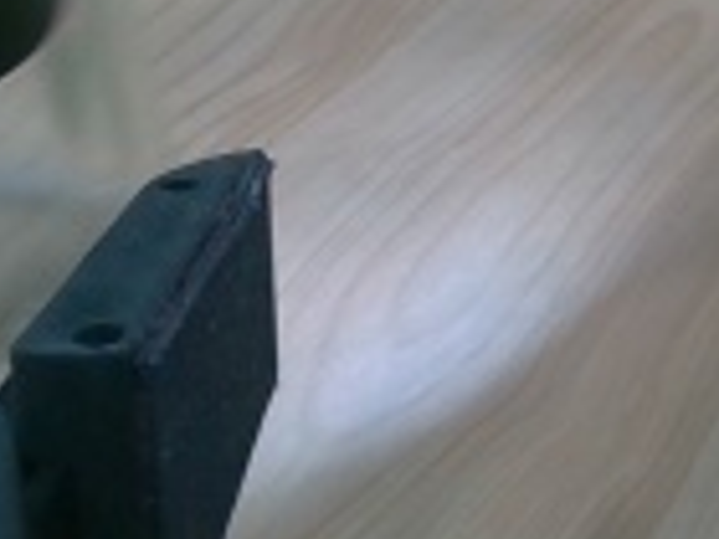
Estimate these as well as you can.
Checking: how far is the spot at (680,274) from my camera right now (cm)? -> Approx. 17.2 centimetres
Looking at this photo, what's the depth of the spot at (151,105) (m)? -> Approx. 0.211 metres
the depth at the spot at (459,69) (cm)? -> Approx. 21.3 centimetres
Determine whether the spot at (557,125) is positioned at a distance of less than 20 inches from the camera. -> Yes
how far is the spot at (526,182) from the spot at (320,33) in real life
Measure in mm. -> Approx. 60 millimetres
